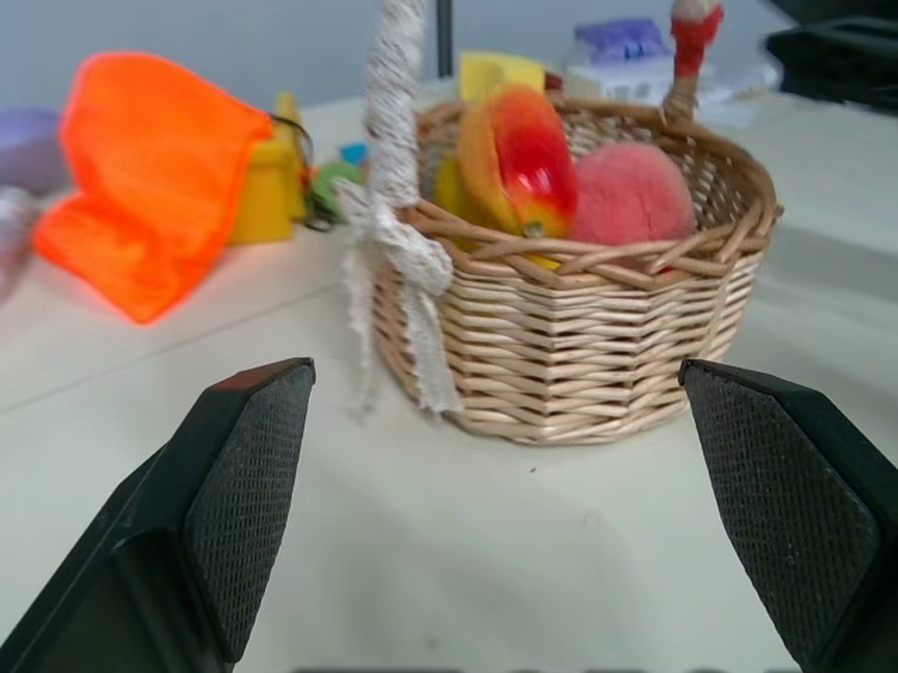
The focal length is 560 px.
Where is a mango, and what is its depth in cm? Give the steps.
Position in the image: (515, 161)
Edge pixels: (459, 160), (573, 160)
Size in pixels = 573 − 459 = 114 px
Physical size ≈ 4.8 cm
Depth = focal length × physical size / size in pixels = 560 × 4.8 / 114 = 23.6 cm
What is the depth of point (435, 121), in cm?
31.4
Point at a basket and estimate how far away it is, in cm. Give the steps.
Position in the image: (566, 354)
Edge pixels: (447, 282), (766, 246)
Size in pixels = √((766 − 447)² + (282 − 246)²) = 321 px
Physical size ≈ 13.0 cm
Depth = focal length × physical size / size in pixels = 560 × 13.0 / 321 = 22.7 cm
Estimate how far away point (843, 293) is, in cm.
35.2
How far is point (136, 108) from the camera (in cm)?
37.4
